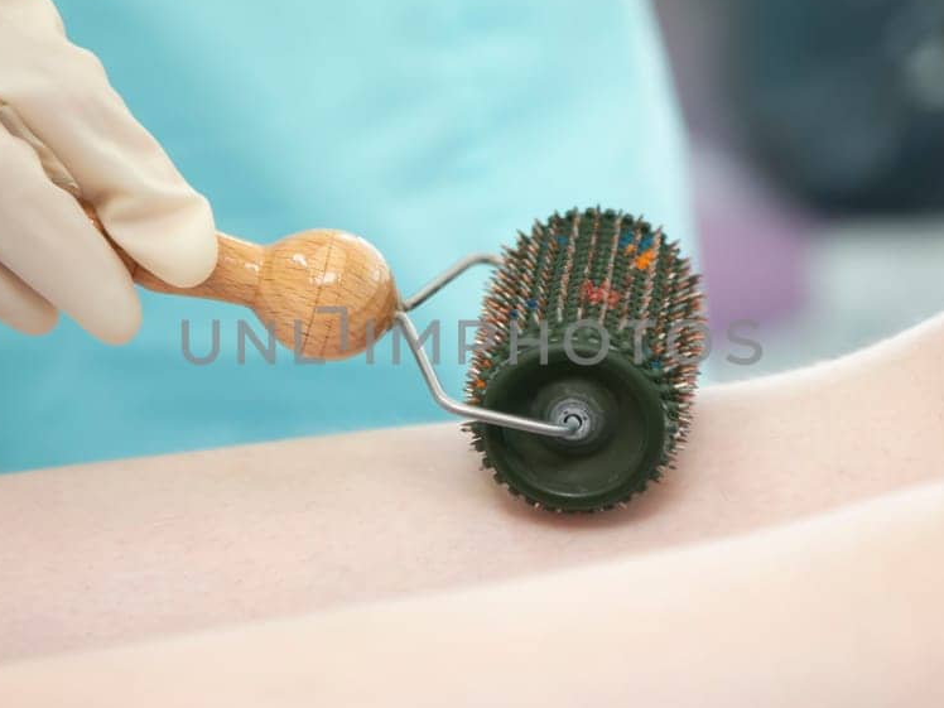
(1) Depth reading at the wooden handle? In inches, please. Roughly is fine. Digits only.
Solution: 21
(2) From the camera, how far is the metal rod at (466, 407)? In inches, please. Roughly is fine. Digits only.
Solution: 21
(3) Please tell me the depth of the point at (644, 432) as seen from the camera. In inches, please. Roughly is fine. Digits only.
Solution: 21
